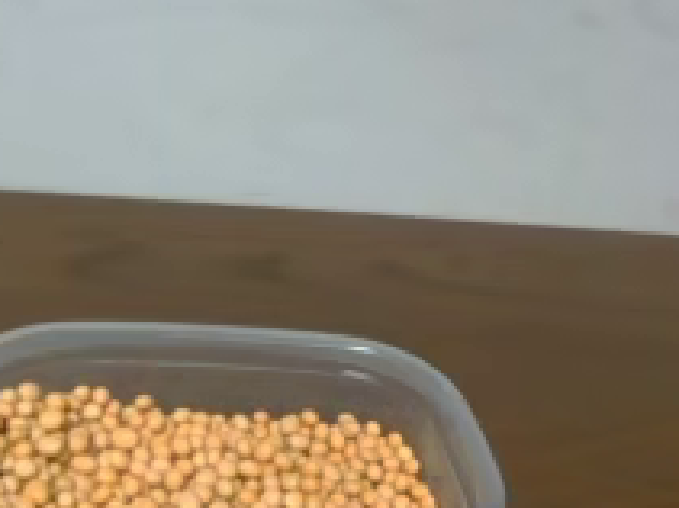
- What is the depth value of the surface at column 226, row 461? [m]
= 0.312
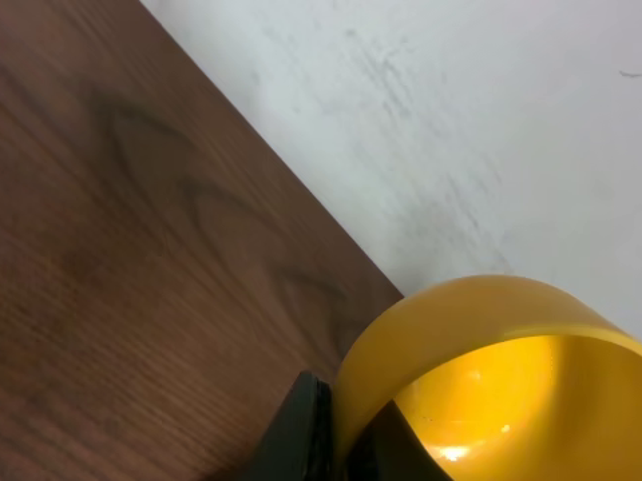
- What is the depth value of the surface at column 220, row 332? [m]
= 0.350
